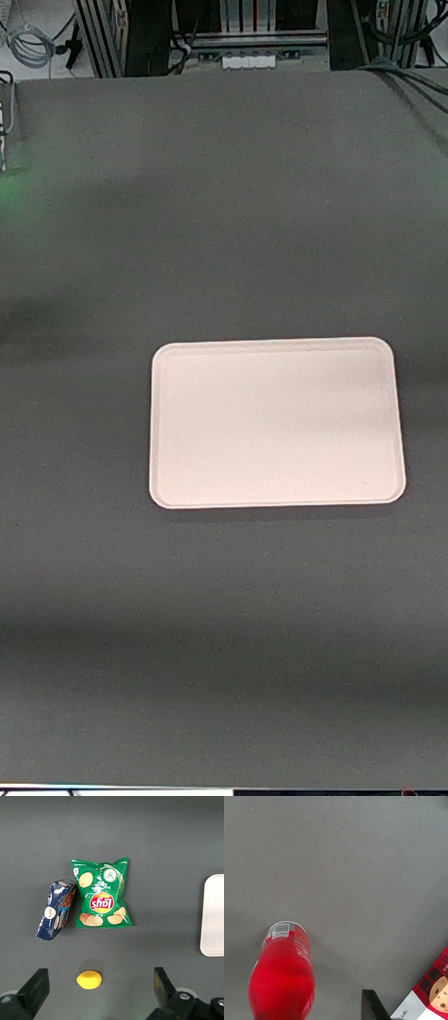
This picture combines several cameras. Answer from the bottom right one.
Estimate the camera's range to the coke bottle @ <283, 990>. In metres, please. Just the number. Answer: 0.163
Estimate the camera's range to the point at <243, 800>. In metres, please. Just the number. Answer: 0.251
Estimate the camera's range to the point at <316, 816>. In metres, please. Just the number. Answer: 0.267
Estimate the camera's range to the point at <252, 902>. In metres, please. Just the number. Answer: 0.274
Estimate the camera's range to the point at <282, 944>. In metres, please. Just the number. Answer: 0.218
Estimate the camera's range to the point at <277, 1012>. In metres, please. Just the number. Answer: 0.146
